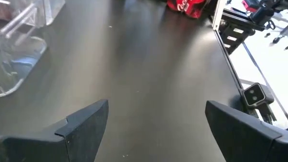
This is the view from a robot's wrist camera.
The corner red cans at (190, 2) or the spot at pixel (66, 98), farther from camera?
The corner red cans at (190, 2).
What distance is the spot at pixel (17, 19) from the camera at?
Approx. 0.201 metres.
Do you think the spot at pixel (96, 58) or the spot at pixel (185, 67) is closer to the camera?
The spot at pixel (96, 58).
From the camera, how far is the spot at pixel (246, 49)?
Approx. 2.899 metres.
Can you measure the corner red cans at (190, 2) to the spot at pixel (17, 19)?
Approx. 0.538 metres.
I'm wondering how far the spot at pixel (185, 67) is from the spot at pixel (246, 49).
Approx. 3.114 metres.
What's the distance to the spot at pixel (9, 101) from the camera position?
Approx. 0.240 metres.
